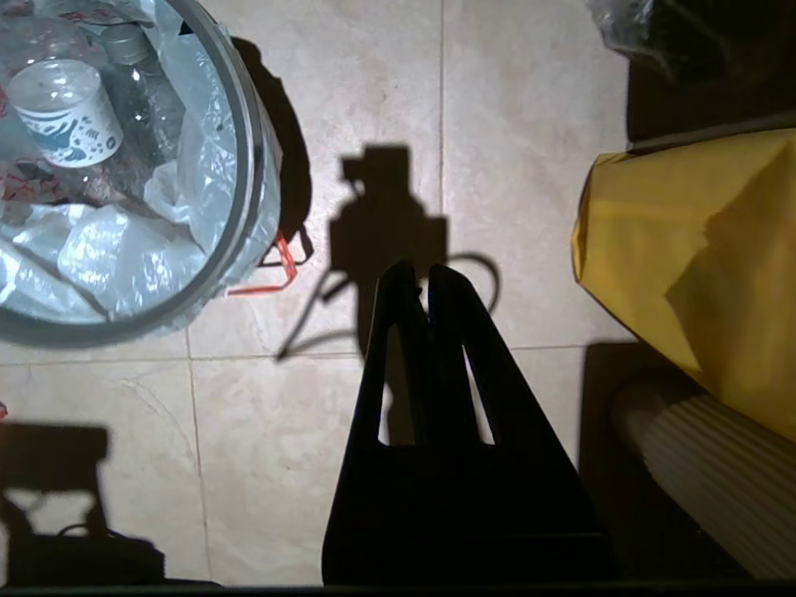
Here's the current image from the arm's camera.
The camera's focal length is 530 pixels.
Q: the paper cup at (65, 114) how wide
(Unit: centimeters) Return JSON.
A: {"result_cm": 6.1}
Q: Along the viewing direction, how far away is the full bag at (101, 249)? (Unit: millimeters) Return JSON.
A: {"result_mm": 383}
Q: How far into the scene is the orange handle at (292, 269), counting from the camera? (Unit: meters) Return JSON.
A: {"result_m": 0.626}
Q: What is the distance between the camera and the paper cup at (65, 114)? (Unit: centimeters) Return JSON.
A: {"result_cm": 39.2}
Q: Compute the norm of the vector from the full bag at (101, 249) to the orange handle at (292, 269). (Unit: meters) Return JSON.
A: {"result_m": 0.262}
